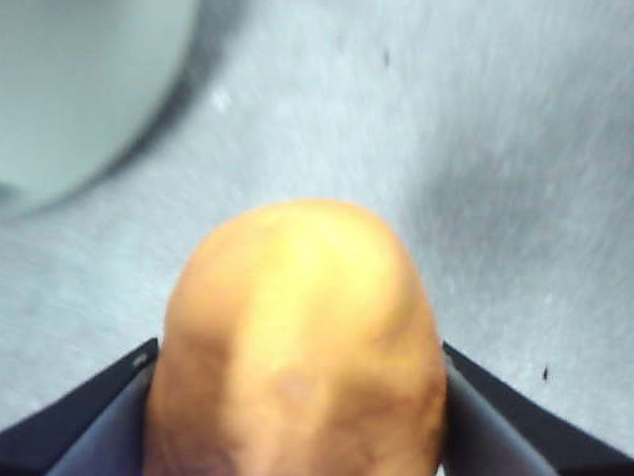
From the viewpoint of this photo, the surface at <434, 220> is 27.4cm away.
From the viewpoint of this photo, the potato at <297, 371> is 8.6cm away.
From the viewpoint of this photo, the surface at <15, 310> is 30.2cm away.
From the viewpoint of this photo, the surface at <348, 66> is 28.7cm away.
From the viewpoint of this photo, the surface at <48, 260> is 30.2cm away.
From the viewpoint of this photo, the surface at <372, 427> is 9.0cm away.
